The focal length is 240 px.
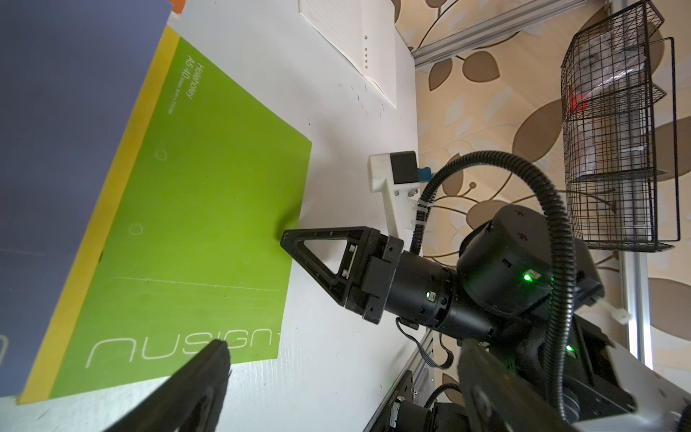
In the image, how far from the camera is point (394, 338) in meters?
0.47

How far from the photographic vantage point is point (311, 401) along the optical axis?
272 mm

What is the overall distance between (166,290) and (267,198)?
0.344ft

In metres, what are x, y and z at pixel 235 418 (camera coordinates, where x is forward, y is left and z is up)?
(0.197, 0.090, -0.156)

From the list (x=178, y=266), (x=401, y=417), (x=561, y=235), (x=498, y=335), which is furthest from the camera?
(x=401, y=417)

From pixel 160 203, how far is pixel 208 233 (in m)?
0.04

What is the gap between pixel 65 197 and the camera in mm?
124

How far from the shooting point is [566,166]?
50.7 centimetres

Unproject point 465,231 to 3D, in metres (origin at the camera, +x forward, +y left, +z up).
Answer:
(0.660, -0.330, -0.041)

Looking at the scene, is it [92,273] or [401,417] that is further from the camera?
[401,417]

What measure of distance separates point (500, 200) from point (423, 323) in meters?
0.53

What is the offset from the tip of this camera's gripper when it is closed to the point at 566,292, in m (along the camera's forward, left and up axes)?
(0.027, -0.112, 0.014)

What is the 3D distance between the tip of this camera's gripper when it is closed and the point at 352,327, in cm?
27.4

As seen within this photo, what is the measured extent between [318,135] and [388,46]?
0.32 meters

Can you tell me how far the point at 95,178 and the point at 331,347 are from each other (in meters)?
0.28

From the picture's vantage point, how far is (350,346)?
1.125ft

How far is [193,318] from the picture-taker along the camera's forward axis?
17.3cm

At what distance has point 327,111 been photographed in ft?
1.04

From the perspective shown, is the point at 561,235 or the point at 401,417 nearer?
the point at 561,235

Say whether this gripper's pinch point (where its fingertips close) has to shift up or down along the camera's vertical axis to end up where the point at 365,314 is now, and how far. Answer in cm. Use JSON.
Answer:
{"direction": "down", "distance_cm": 2.4}

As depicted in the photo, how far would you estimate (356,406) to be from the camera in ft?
1.15

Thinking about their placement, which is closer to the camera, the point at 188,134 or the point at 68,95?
the point at 68,95

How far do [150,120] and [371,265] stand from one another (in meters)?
0.18

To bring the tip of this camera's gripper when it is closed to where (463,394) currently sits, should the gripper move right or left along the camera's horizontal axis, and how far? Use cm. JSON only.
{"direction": "right", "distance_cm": 4.5}

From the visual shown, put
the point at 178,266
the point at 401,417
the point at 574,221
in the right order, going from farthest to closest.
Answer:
the point at 574,221
the point at 401,417
the point at 178,266

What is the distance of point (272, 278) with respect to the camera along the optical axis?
0.23m

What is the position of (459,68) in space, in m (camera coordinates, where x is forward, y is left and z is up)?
(0.660, -0.315, 0.376)
